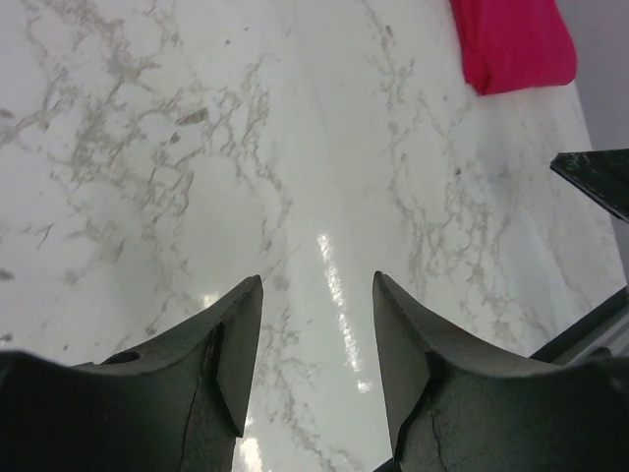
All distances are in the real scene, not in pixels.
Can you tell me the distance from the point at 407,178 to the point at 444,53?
0.175m

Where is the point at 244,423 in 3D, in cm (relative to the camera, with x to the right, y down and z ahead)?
(-2.3, 5.7, 11.7)

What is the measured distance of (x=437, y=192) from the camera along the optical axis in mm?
398

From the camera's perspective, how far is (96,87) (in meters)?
0.240

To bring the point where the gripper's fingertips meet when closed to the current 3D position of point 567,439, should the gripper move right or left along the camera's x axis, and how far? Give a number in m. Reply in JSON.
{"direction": "right", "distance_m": 0.027}

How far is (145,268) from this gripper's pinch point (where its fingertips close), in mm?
142

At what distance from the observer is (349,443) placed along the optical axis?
0.989ft

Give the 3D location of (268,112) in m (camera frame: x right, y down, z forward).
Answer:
(-0.041, -0.099, 0.304)

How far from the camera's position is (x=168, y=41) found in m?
0.269

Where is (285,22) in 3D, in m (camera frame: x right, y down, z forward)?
(-0.029, -0.183, 0.325)

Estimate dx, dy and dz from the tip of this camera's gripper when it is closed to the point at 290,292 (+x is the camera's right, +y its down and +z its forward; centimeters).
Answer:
(-2.1, 2.3, 14.3)

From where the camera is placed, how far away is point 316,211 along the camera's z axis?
0.315m

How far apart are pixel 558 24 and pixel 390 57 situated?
34.0 cm

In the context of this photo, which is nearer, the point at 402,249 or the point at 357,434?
the point at 357,434

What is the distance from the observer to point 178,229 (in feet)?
0.836

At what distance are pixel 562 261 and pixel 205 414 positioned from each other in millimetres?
560

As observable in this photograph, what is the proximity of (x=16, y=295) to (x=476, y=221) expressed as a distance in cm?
40.5

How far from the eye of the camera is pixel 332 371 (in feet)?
0.992

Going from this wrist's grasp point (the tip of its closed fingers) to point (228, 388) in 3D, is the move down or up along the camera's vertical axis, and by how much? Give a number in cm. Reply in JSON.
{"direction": "down", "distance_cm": 1.9}

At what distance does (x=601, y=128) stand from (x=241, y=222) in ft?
2.174

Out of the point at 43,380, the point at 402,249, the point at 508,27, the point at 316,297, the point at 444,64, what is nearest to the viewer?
the point at 43,380

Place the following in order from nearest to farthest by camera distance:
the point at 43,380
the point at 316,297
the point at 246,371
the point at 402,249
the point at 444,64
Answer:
the point at 43,380 < the point at 246,371 < the point at 316,297 < the point at 402,249 < the point at 444,64

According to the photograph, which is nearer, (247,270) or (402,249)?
(247,270)

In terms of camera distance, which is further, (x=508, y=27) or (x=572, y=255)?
(x=572, y=255)

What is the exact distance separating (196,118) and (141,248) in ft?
0.326

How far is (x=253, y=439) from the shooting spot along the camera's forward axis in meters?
0.262

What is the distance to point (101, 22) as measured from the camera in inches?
9.74
